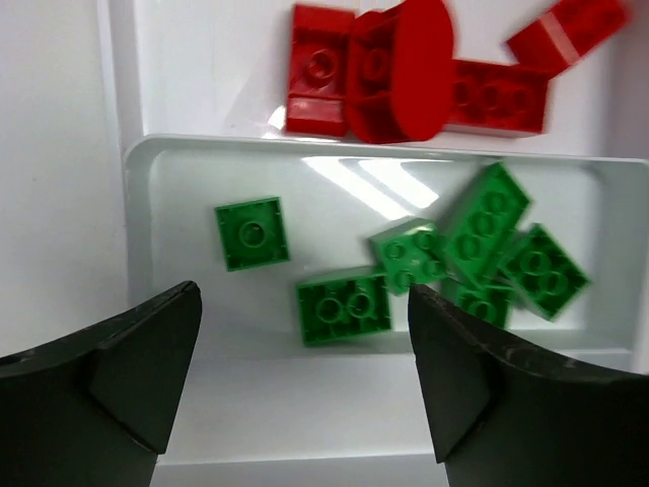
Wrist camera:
(1) If the green square studded brick at pixel <407, 249> stays perfectly still, does the gripper have to move to the right to line up with it? Yes or no?
Solution: Yes
(2) The spot occupied by the green square studded brick at pixel <407, 249> is where the rounded green lego at pixel <328, 308> needs to end up; what move in the camera's left/right, up/down and forward/back directions gets it there?
Solution: Right 0.041 m, up 0.031 m and forward 0.000 m
